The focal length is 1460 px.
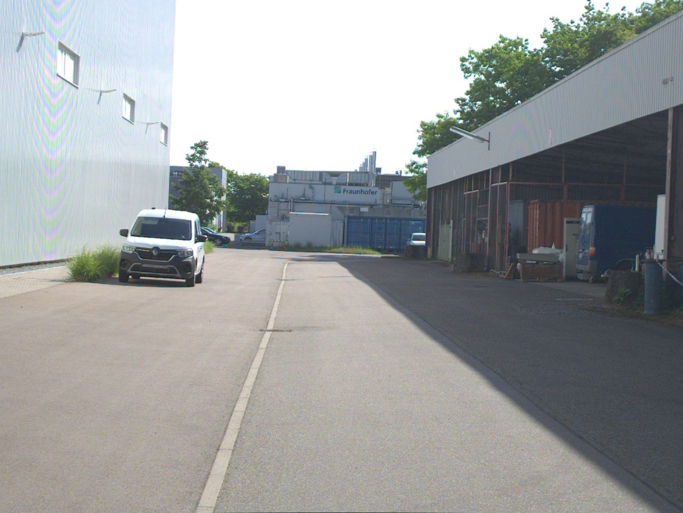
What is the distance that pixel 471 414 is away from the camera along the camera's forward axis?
481 inches

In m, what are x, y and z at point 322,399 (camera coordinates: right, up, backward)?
(-0.17, -1.27, -13.17)

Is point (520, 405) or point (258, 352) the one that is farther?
point (258, 352)

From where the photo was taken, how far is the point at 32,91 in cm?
3705

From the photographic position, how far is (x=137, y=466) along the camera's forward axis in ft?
30.1

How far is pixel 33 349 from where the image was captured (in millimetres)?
16425

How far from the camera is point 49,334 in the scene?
736 inches

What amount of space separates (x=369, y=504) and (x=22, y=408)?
4.18 metres

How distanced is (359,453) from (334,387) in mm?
4181

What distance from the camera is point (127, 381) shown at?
13881 millimetres

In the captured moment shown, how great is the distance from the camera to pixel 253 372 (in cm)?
1555

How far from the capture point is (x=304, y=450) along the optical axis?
10.1m

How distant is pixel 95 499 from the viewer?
8048 millimetres

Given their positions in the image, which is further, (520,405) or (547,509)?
(520,405)

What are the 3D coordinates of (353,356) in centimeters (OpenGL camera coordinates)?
(15, -121, -1781)

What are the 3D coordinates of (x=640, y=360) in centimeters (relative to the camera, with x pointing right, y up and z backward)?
(361, -124, -1771)

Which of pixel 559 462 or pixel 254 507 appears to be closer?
pixel 254 507

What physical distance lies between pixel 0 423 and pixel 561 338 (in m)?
11.5

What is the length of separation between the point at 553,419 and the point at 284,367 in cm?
491

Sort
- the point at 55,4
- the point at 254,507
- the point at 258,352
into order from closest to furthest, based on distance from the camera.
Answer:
the point at 254,507
the point at 258,352
the point at 55,4

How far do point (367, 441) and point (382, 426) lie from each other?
2.38ft

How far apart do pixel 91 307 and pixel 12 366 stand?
10484 mm

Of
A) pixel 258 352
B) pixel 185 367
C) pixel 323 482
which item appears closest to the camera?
pixel 323 482
